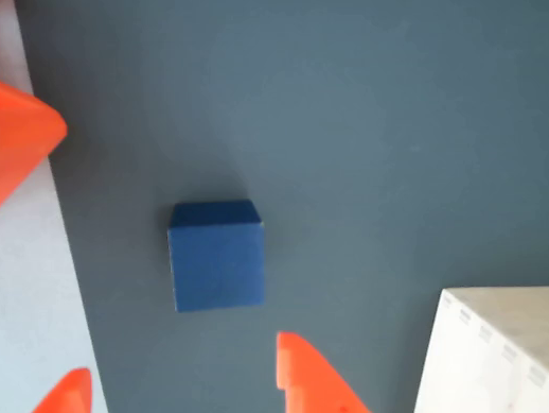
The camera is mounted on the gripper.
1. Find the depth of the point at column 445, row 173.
0.205 m
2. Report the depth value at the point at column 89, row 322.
0.205 m
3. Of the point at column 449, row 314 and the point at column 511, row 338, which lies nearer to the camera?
the point at column 511, row 338
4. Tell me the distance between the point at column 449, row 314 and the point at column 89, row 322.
0.211 m
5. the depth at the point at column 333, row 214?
0.204 m
